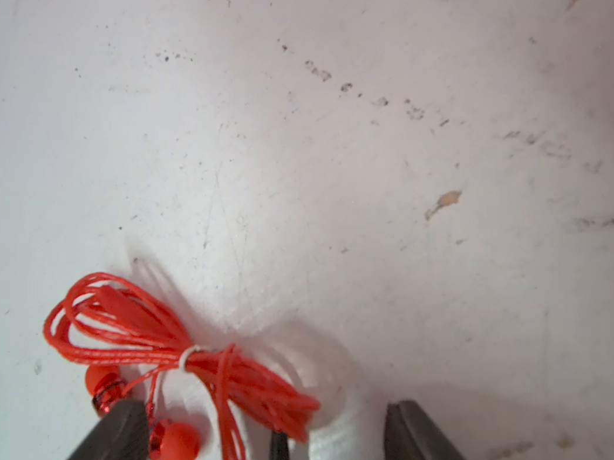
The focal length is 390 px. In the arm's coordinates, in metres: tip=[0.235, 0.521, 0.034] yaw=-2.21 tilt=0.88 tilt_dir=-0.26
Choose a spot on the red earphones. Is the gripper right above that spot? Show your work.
Red earphones: at (180, 366)
Spot straight below the gripper: (294, 415)
Error right in the image ≈ -0.039 m
Error up in the image ≈ 0.011 m
Image right, in the arm's axes = (cos(yaw), sin(yaw)) = (cos(-2.21), sin(-2.21)) = (-0.597, -0.803)
Image up, in the arm's axes = (-sin(yaw), cos(yaw)) = (0.803, -0.597)
Move = error right × image right + error up × image up = -0.039 × (-0.597, -0.803) + 0.011 × (0.803, -0.597) = (0.032, 0.025) m
Goal = tip + move = (0.235, 0.521) + (0.032, 0.025) = (0.267, 0.546) m
Length of the move = √(0.032² + 0.025²) = 0.041 m
Lined up (within 0.02 m)? 0.041 ≥ 0.02, so no
